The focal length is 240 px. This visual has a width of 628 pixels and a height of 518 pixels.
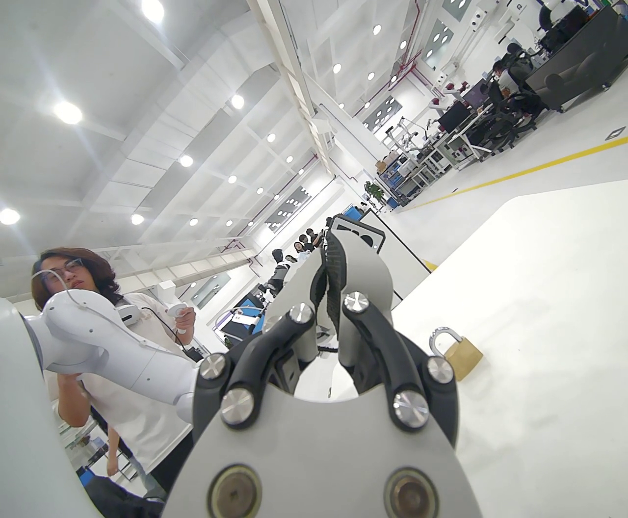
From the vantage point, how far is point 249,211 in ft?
20.944

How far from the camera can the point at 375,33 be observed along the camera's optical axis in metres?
4.405

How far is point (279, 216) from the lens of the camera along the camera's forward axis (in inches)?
258.36

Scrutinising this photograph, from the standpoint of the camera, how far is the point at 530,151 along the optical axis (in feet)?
9.228

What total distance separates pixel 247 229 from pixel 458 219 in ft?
17.398

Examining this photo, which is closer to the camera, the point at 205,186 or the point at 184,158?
the point at 184,158

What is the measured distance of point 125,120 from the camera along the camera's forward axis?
2.598m

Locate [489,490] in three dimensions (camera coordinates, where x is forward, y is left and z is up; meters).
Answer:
(0.163, -0.134, -0.192)

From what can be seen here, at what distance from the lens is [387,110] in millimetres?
6492

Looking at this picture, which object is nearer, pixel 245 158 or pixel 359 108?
pixel 245 158

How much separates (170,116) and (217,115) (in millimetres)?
861

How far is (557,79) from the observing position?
257.2 centimetres

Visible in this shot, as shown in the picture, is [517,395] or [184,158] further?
[184,158]

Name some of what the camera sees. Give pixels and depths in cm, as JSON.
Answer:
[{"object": "white table", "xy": [539, 295], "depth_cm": 27.7}]

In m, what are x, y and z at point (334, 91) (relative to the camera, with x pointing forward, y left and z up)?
(5.143, -0.356, 3.508)

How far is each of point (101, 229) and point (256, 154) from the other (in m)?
3.125

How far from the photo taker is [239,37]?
2678 millimetres

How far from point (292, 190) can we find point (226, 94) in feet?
11.170
